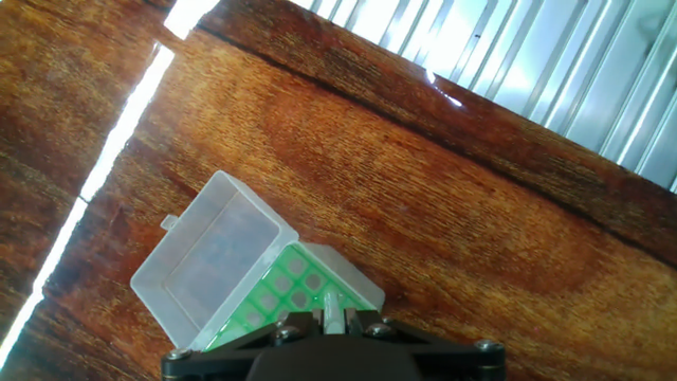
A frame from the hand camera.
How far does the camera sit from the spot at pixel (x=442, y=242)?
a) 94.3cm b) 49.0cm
b)
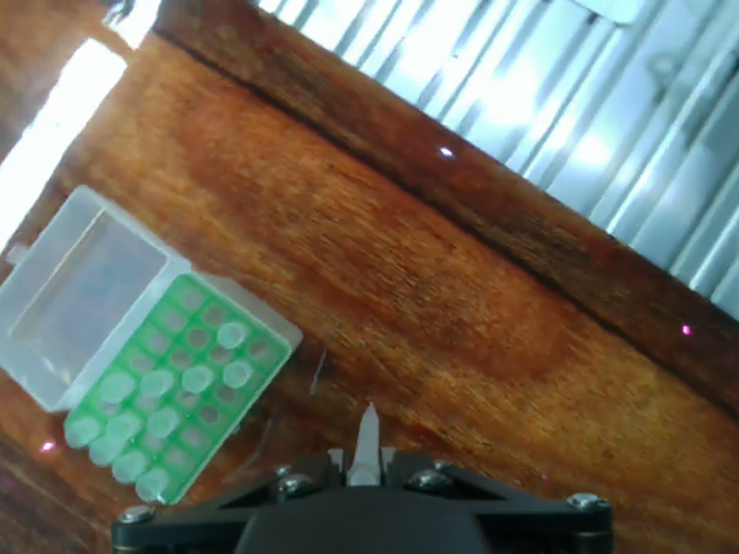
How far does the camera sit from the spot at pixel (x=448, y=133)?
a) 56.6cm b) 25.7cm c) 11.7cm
a)
